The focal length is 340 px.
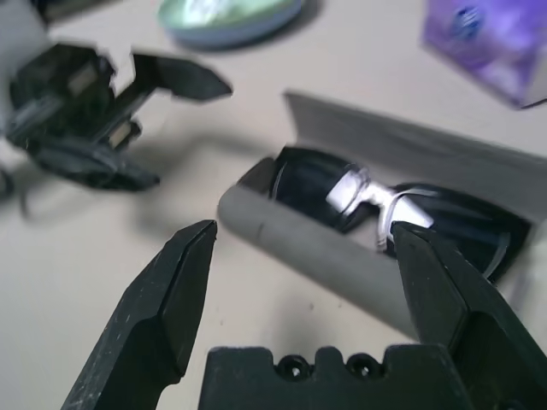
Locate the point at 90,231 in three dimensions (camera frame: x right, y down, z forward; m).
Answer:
(-0.128, 0.020, 0.239)

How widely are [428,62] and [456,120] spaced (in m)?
0.08

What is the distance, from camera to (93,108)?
22.8 cm

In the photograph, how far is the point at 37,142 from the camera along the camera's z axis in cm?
21.0

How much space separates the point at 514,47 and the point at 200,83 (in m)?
0.22

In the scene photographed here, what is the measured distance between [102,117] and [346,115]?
0.16 meters

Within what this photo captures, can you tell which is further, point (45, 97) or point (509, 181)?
point (45, 97)

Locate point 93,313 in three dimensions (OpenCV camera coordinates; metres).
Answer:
(-0.104, 0.065, 0.197)

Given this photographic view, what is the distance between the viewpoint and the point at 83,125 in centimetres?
22.6

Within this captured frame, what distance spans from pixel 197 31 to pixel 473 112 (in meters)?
0.28

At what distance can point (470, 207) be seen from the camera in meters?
0.17

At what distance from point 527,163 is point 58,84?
0.27 meters

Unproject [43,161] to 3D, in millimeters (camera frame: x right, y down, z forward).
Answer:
(-149, -28, 219)

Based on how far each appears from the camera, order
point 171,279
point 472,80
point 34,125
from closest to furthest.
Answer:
point 171,279 → point 34,125 → point 472,80

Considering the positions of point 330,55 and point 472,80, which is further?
point 330,55

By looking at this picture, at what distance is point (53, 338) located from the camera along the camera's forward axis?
0.19 metres

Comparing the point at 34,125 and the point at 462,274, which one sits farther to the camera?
the point at 34,125

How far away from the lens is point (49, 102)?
0.21 m

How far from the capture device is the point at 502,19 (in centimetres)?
23.5

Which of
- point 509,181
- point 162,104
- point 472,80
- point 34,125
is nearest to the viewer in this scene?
point 509,181

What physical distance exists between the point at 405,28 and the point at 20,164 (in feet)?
1.30

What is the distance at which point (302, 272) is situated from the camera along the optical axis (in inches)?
7.27

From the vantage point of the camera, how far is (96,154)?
0.20 m
